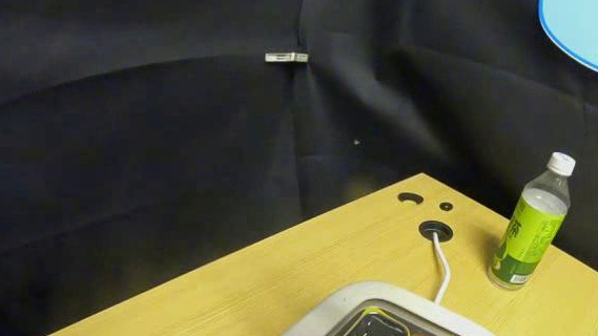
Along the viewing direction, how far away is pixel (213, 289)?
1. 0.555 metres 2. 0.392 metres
2. 0.392 metres
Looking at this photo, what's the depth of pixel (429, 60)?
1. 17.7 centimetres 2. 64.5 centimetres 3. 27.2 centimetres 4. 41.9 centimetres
2. 64.5 centimetres
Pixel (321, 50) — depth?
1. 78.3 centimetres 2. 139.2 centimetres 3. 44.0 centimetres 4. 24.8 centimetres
1. 78.3 centimetres
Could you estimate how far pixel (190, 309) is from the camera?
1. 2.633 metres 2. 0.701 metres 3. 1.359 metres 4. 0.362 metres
4. 0.362 metres
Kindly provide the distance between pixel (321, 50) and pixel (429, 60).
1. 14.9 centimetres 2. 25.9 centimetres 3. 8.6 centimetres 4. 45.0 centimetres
2. 25.9 centimetres
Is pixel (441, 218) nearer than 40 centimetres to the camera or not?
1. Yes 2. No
2. No
